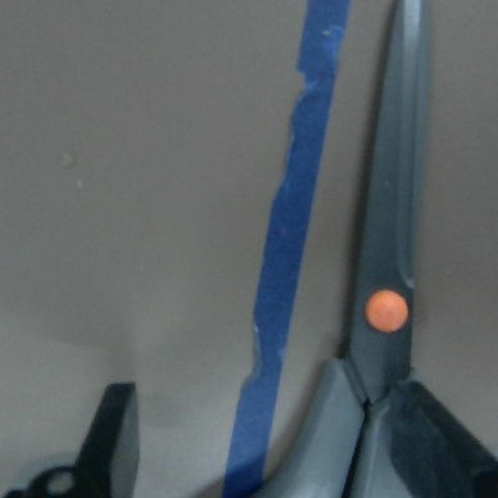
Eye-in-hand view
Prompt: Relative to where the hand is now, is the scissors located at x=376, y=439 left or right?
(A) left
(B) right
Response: (B)

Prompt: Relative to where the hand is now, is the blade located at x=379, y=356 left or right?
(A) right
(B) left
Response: (A)

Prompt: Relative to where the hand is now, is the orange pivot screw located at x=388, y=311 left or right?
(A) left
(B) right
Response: (B)

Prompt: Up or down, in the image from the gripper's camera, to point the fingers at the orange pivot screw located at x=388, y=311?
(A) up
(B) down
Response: (A)

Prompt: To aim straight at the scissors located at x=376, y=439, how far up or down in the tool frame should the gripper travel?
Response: Down 0.3 centimeters

